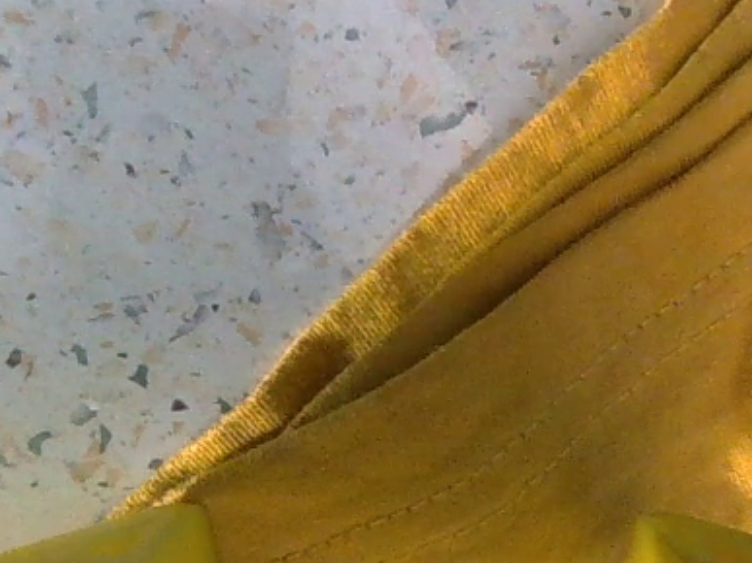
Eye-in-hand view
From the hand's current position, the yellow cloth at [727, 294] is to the right.
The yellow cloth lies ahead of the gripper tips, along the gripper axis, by 2.3 cm.
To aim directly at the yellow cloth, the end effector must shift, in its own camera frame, up.
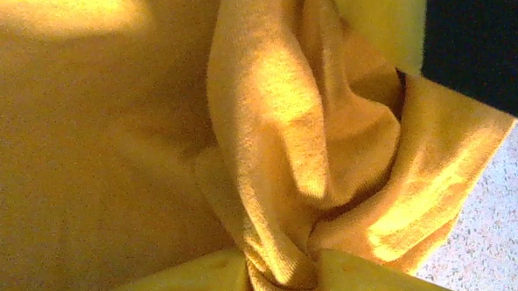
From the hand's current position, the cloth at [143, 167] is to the left.
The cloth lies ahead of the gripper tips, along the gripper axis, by 1.5 cm.
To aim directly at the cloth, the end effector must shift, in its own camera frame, up.
